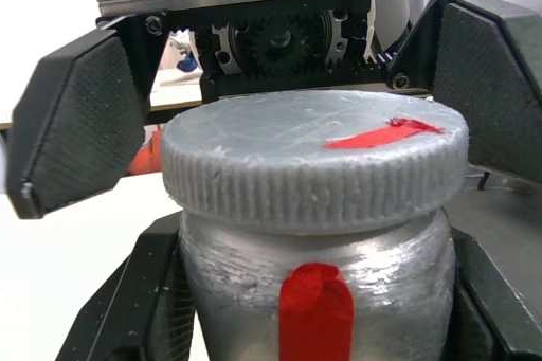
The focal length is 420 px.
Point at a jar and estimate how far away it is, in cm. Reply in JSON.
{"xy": [313, 291], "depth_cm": 5.8}
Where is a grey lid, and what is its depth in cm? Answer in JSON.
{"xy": [313, 179], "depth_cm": 5.3}
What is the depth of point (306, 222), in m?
0.054
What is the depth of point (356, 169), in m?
0.053
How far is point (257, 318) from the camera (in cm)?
6.1
